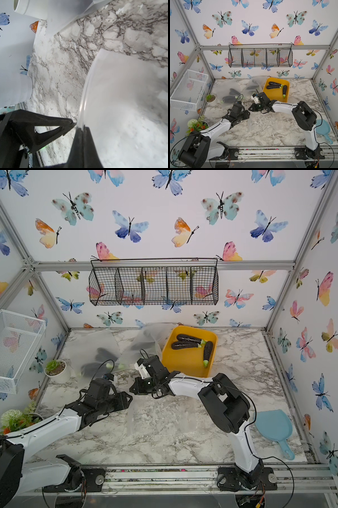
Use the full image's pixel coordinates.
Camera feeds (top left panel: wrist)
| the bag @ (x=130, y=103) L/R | right |
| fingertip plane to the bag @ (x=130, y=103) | 41 millimetres |
